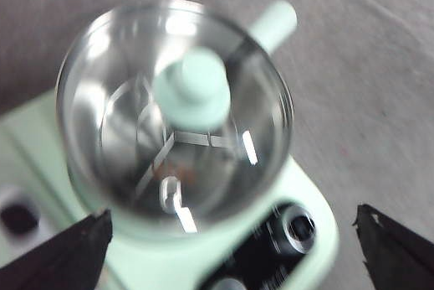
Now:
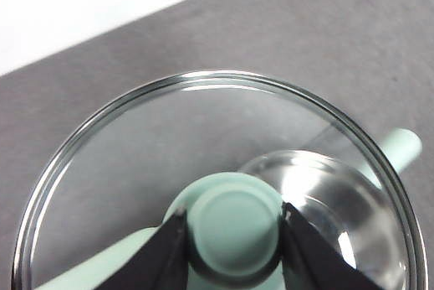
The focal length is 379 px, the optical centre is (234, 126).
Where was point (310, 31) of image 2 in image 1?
out of view
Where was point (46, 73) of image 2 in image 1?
out of view
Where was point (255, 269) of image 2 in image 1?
moved
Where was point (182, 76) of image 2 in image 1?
moved
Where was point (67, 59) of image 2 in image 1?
out of view
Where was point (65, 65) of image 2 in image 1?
out of view
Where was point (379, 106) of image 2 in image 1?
[251, 2]
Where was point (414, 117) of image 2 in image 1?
hidden
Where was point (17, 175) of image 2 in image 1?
out of view
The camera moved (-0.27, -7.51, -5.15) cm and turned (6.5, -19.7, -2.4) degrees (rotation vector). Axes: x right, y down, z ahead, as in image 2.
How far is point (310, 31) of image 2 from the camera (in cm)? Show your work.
Match in image 1: out of view, so can't triangulate
Depth ≈ 58.7 cm
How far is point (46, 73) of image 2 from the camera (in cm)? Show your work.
Match in image 1: out of view, so can't triangulate
Depth ≈ 53.5 cm
